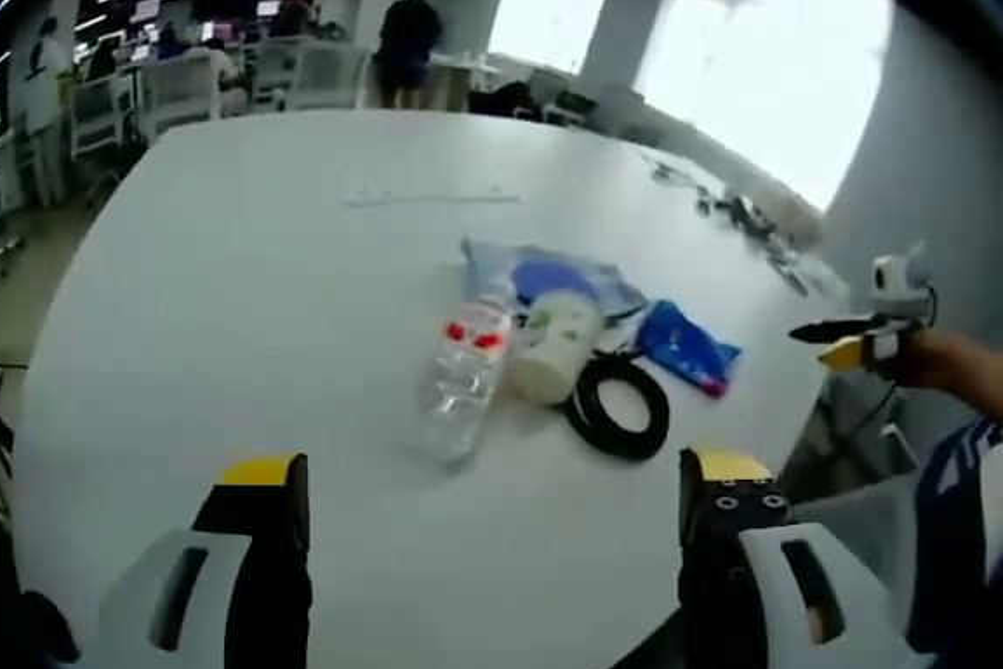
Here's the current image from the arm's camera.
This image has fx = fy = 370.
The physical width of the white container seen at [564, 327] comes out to 58 mm.
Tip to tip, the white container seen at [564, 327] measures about 102 mm.
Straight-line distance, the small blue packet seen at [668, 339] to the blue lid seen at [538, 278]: 173 mm.
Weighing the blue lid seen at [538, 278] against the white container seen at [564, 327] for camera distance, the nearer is the white container.
